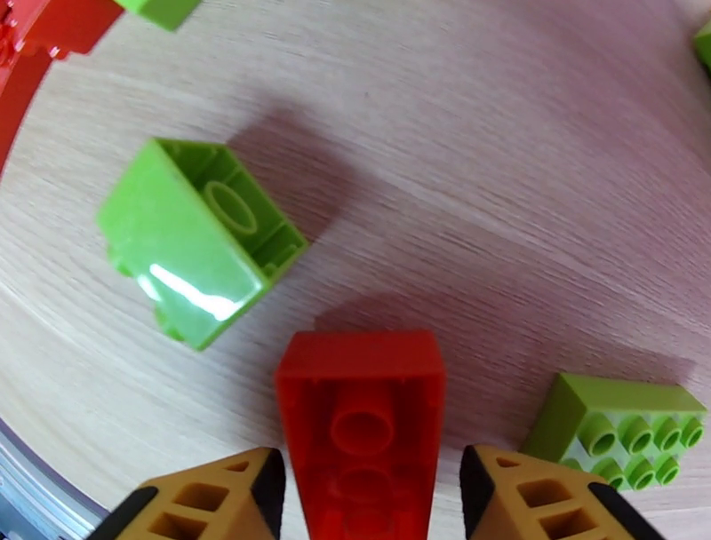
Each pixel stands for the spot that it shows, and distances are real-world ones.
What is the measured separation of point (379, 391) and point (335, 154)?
4.9 centimetres

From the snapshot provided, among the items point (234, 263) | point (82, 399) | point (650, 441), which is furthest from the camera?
point (82, 399)

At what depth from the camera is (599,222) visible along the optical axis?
79mm

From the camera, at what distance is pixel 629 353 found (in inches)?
3.52

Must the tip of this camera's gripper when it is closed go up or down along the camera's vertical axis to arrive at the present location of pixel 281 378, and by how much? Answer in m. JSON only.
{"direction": "up", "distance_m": 0.031}

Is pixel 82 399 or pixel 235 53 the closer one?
pixel 235 53

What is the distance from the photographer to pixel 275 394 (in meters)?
0.09

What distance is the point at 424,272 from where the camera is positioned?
8.4 centimetres

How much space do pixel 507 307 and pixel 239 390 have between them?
0.07 meters

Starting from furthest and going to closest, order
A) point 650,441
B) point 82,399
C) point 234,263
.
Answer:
point 82,399 > point 650,441 > point 234,263

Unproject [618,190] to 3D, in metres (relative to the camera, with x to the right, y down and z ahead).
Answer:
(0.064, -0.023, 0.077)

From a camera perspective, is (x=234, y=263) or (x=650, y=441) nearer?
(x=234, y=263)

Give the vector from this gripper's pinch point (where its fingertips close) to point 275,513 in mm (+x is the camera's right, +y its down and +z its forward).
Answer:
(-26, 10, -12)

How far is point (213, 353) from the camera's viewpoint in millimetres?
92

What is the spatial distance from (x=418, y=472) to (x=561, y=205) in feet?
0.23

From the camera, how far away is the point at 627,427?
7.5cm

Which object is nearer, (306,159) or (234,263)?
(234,263)

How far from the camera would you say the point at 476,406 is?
9.4 cm

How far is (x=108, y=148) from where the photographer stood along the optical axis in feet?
0.25

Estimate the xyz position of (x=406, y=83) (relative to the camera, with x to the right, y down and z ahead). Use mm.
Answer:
(9, -43, 73)

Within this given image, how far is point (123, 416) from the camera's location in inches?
3.96

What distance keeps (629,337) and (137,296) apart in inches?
5.55

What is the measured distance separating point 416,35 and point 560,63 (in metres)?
0.04

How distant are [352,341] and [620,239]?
0.07 metres

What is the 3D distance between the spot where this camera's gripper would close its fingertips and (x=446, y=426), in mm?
22

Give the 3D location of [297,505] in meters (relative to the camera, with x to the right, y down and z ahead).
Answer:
(-0.024, 0.076, 0.107)

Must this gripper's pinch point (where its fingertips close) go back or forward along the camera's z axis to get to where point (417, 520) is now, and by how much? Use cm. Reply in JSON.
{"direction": "back", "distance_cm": 1.7}
